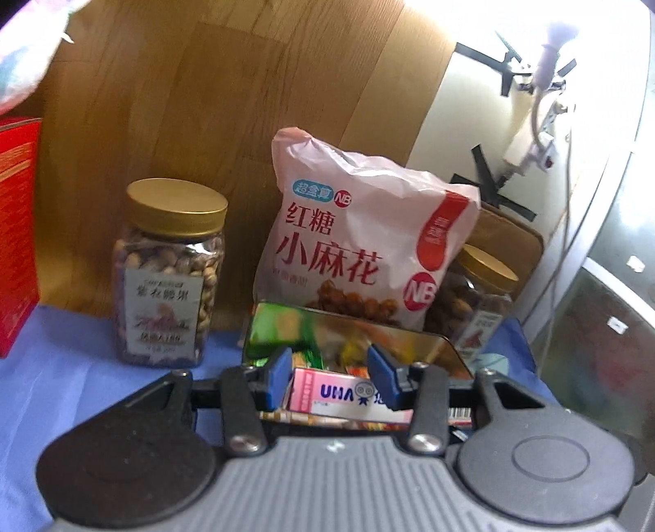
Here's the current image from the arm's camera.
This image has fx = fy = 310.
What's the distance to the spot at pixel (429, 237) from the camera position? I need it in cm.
31.8 cm
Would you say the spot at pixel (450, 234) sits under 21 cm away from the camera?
No
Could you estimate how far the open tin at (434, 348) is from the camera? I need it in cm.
31.9 cm
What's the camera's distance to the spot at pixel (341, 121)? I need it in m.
0.278 m
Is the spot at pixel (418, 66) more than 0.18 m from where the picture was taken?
Yes
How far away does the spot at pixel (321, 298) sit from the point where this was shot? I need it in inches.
11.6 in
